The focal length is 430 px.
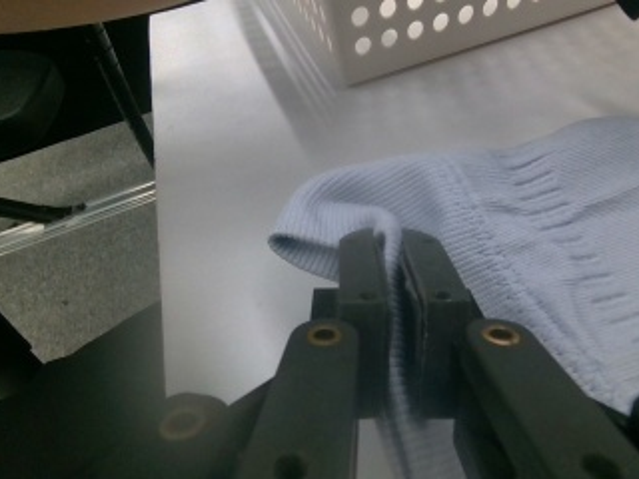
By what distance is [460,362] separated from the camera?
7.4 centimetres

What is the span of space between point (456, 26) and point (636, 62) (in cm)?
9.4

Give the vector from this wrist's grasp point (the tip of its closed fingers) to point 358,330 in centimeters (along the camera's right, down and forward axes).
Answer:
(-0.9, 0.8, -3.3)

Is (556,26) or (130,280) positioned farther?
(130,280)

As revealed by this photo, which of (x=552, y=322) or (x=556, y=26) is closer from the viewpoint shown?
(x=552, y=322)

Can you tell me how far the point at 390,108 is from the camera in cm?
22.7

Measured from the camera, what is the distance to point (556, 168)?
0.564ft

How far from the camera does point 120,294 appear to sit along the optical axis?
116.3cm

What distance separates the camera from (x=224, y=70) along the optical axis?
0.28 m

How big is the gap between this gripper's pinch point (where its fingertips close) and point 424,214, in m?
0.06

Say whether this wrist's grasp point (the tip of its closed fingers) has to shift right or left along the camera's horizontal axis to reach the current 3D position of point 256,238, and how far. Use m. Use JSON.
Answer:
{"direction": "left", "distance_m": 0.043}

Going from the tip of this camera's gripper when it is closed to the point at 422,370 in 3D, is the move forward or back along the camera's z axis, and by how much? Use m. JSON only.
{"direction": "back", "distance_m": 0.033}

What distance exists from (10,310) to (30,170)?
2.173 ft

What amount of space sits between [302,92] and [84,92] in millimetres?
1422

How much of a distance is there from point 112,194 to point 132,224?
189mm

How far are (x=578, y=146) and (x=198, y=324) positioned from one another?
0.558ft

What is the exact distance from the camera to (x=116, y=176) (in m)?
1.51

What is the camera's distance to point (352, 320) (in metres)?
0.08

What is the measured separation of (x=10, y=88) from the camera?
241 millimetres

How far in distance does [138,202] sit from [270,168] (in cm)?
130.0

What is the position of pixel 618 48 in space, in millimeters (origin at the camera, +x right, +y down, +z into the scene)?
(161, -103, 222)

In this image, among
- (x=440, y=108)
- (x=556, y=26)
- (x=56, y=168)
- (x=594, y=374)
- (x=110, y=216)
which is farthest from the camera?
(x=56, y=168)

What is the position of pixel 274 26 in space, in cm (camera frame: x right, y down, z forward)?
(-3.2, -15.3, 31.3)

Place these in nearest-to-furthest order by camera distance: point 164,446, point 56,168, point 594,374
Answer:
point 164,446 < point 594,374 < point 56,168

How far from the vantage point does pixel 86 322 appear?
1.12 metres

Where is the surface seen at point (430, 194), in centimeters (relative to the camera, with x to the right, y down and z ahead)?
(4.3, -1.7, 16.6)

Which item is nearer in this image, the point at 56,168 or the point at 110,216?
the point at 110,216
